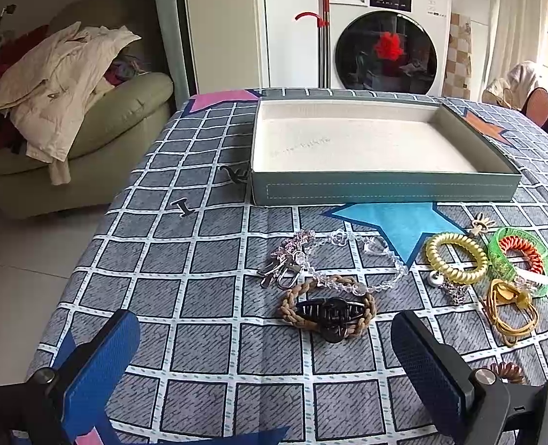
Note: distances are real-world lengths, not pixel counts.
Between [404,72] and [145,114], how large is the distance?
1.145m

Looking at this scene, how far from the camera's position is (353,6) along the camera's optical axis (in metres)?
1.045

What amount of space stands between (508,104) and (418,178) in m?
1.088

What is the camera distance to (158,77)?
101.8 centimetres

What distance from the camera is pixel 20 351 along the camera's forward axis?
2.228 ft

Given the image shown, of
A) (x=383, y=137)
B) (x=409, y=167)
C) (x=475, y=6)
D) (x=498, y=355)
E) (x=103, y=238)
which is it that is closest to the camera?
(x=498, y=355)

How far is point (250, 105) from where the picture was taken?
491 mm

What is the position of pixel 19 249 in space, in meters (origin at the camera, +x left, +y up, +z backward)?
(1.166, -0.123, -1.021)

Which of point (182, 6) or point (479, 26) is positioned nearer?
point (182, 6)

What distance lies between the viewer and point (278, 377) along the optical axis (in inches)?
6.11

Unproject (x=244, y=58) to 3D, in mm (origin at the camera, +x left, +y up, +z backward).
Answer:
(106, 619, -1016)

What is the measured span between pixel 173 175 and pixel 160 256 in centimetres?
12.8

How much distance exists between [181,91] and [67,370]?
126.6 centimetres

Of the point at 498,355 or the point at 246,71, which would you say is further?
the point at 246,71

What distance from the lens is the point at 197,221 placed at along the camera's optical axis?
266 mm

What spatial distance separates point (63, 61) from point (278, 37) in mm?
938

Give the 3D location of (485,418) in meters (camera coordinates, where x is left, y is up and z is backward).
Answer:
(-0.051, -0.046, -0.047)

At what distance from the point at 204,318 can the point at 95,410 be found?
0.413ft

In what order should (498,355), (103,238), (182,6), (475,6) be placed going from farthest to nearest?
1. (475,6)
2. (182,6)
3. (103,238)
4. (498,355)

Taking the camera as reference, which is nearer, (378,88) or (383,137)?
(383,137)

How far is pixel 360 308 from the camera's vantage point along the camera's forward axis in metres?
0.181

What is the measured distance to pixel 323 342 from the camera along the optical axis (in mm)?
170

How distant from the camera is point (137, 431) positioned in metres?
0.129
